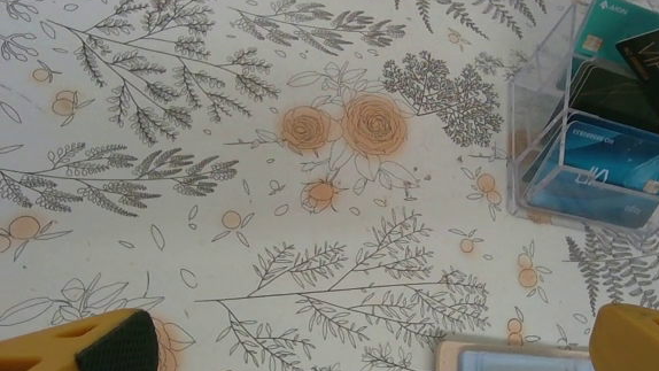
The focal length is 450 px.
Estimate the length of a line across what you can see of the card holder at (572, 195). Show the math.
True span ≈ 13.8 cm
Edge pixels: (515, 74), (654, 231)
Span in pixels = √((654 - 515)² + (231 - 74)²) = 210 px
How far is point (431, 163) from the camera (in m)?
0.27
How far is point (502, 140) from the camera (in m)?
0.29
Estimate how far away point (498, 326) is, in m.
0.25
